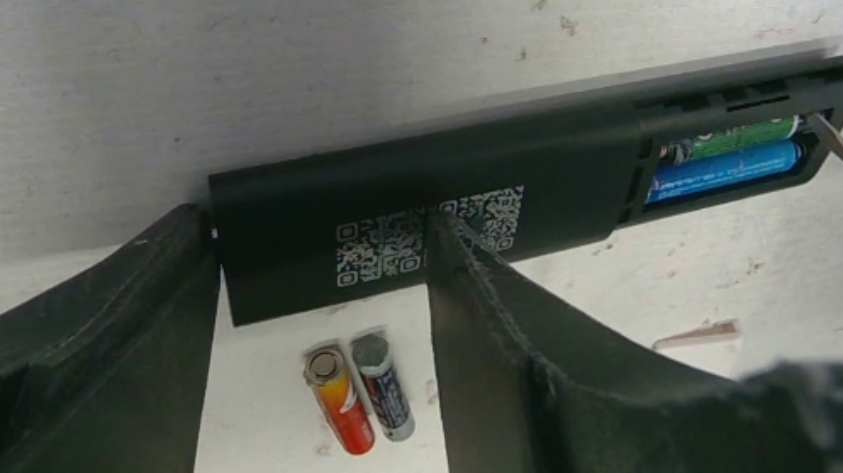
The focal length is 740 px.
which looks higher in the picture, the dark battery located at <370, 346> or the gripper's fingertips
the gripper's fingertips
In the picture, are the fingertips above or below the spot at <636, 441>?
above
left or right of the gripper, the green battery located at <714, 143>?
right
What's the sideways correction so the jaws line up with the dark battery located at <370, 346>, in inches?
right by 0.5
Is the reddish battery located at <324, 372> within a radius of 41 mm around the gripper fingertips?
nope
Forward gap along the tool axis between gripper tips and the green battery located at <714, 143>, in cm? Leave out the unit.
2.4
